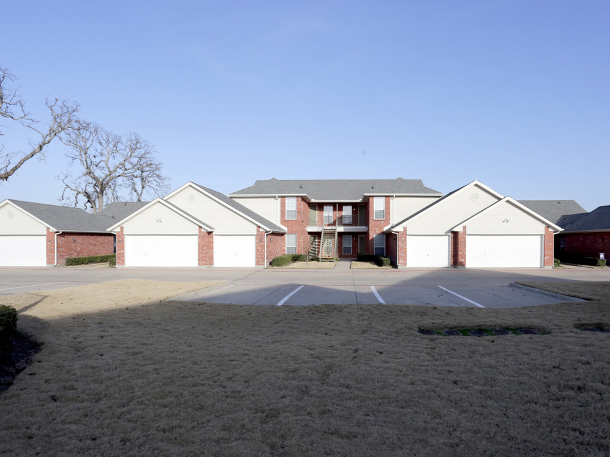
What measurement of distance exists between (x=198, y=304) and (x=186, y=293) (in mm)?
2146

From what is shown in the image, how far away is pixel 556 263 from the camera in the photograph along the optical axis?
2547 centimetres

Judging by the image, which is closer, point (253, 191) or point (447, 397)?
point (447, 397)

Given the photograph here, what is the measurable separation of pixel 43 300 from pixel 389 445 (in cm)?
1184

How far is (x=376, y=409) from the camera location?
4.37 meters

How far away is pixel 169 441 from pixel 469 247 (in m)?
24.5

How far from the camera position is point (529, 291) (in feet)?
45.3

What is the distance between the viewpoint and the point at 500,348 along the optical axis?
251 inches

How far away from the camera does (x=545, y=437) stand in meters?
3.61

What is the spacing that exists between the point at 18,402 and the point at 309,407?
3.41 metres

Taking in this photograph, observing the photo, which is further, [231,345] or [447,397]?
[231,345]

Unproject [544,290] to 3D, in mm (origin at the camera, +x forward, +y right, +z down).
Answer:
(13122, 8070, 2097)

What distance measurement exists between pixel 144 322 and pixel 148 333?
3.63ft

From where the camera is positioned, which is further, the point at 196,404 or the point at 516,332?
the point at 516,332

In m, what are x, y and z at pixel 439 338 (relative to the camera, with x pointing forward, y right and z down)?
(7.19, 2.42, 1.98)

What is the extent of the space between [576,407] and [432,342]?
2.84 metres

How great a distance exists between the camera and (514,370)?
5.35 metres

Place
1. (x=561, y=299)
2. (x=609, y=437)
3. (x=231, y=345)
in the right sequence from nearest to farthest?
(x=609, y=437) → (x=231, y=345) → (x=561, y=299)

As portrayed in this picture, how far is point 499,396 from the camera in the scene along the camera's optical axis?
4.55 meters

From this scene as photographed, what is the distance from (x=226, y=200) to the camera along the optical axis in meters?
29.9

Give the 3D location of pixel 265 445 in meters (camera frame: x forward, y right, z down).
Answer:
(3.72, -0.35, 1.95)

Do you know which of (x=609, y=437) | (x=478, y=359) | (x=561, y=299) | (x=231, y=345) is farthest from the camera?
(x=561, y=299)

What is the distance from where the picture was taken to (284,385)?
5151 mm
